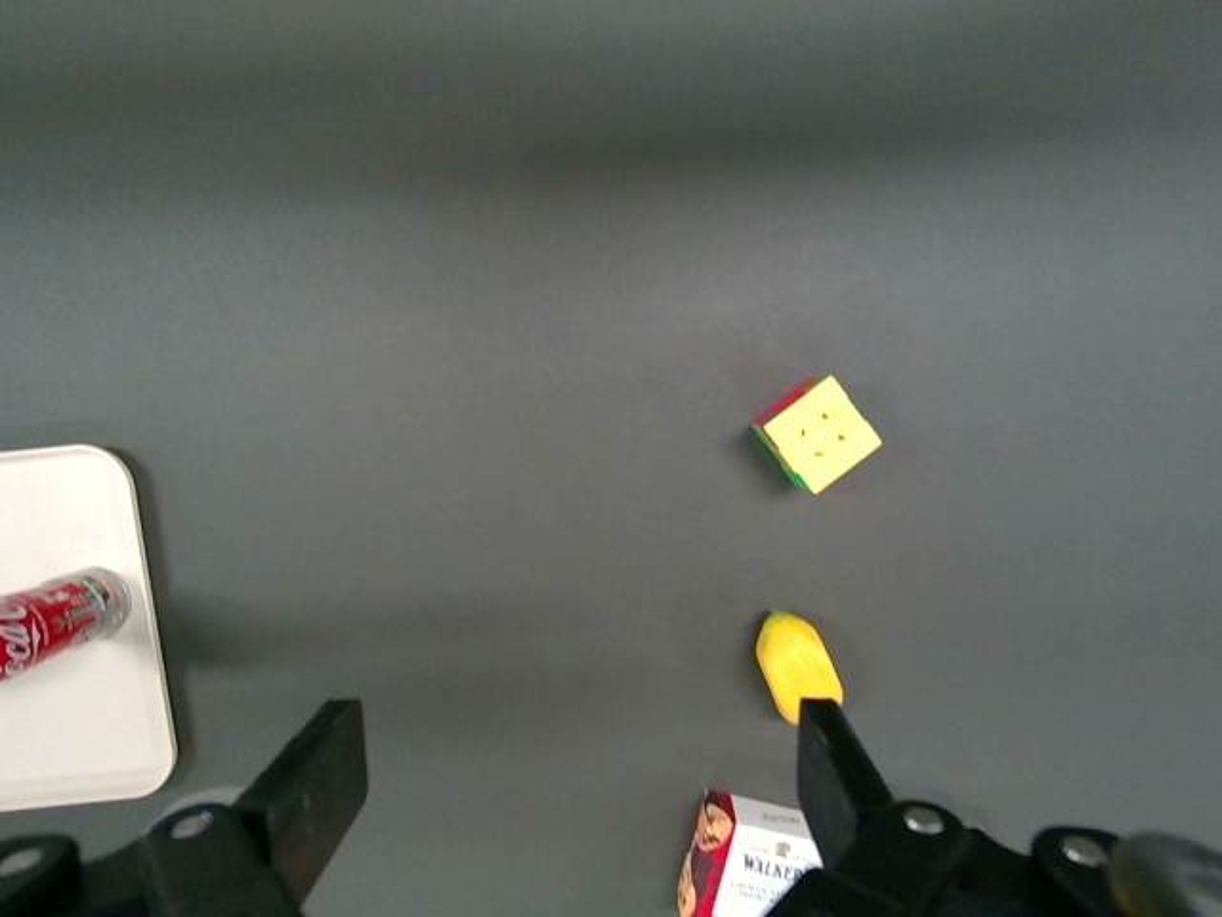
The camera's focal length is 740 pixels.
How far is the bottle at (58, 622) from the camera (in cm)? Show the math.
True size ≈ 4.5 cm
Endpoints: (42, 585), (69, 647)
Apparent size = √((69 - 42)² + (647 - 585)²) = 68 px
Depth = focal length · true size / apparent size = 740 · 4.5 / 68 = 49.0 cm
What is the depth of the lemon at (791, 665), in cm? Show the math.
True size ≈ 4.8 cm
Endpoints: (762, 678), (827, 649)
Apparent size = √((827 - 762)² + (678 - 649)²) = 71 px
Depth = focal length · true size / apparent size = 740 · 4.8 / 71 = 50.0 cm
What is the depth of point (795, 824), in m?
0.535
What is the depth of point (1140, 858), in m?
0.086
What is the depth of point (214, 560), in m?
0.542
